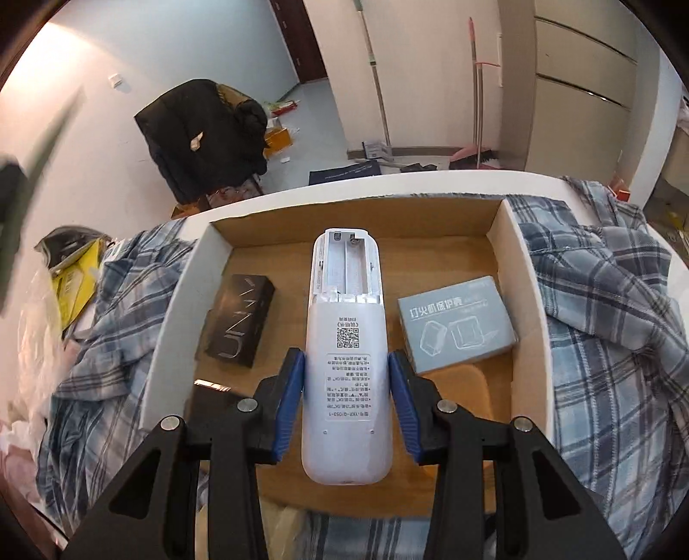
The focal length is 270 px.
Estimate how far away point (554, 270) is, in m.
0.150
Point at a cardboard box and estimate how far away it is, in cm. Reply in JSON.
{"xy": [172, 327], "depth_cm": 16.7}
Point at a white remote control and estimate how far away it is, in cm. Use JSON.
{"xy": [344, 357], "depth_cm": 10.8}
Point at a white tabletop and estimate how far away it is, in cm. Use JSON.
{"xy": [387, 183], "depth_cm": 25.3}
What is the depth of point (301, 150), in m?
1.827
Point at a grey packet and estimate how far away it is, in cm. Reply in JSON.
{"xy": [456, 329], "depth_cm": 13.8}
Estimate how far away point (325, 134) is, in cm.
188.7
